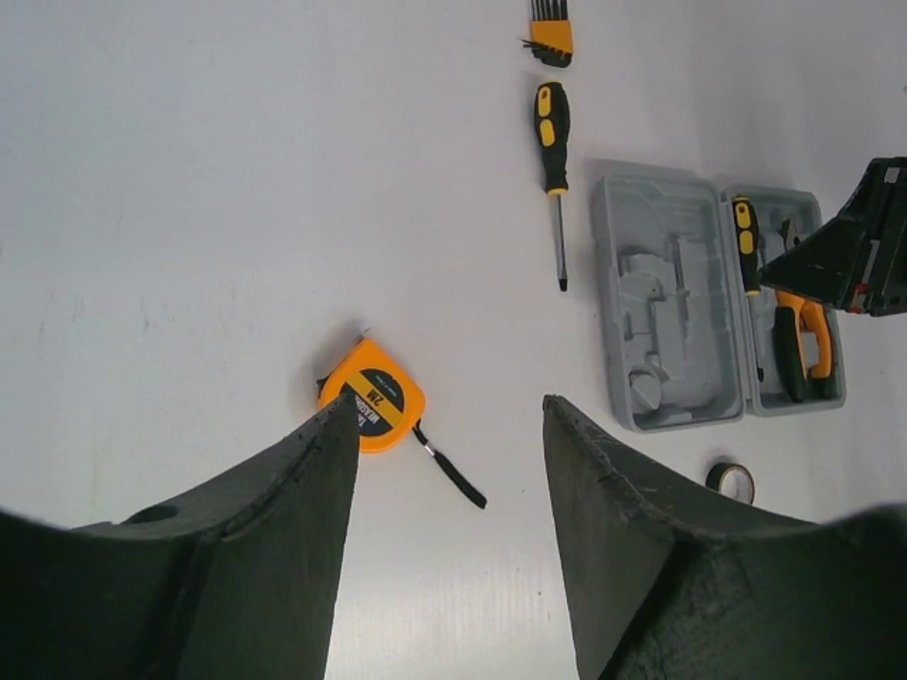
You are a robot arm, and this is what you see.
how much left or right till im lined up with the screwdriver near (553, 109)
a. 3.0 inches right
b. 3.0 inches left

a.

How far in the gripper's pointing direction does the screwdriver near (553, 109) lie beyond the fingertips?
a. 4.8 inches
b. 12.3 inches
c. 3.0 inches
d. 7.7 inches

b.

